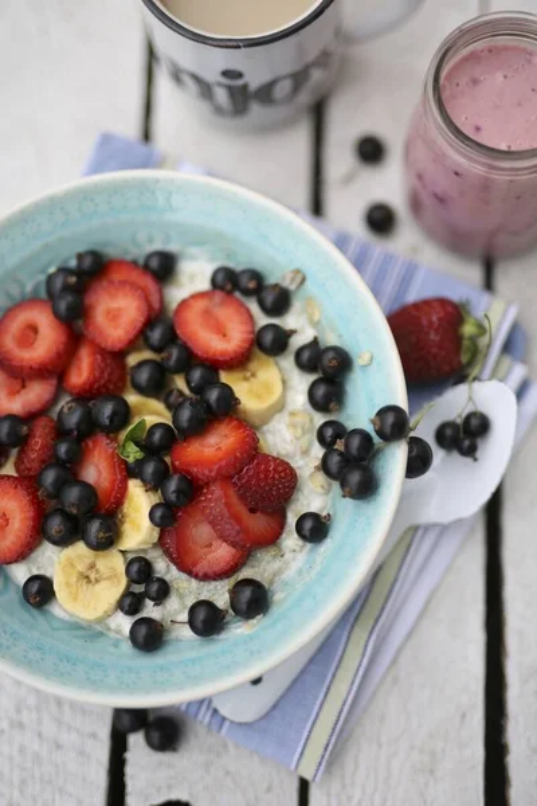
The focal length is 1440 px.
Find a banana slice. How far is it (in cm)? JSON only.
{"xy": [89, 580], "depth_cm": 55.1}
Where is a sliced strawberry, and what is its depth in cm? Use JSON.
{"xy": [199, 547], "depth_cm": 54.1}
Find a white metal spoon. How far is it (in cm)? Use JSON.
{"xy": [414, 509], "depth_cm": 58.6}
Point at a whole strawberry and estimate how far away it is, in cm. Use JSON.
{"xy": [435, 339], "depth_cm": 57.8}
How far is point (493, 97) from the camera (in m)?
0.574
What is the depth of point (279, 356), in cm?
57.4
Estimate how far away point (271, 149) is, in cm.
64.4
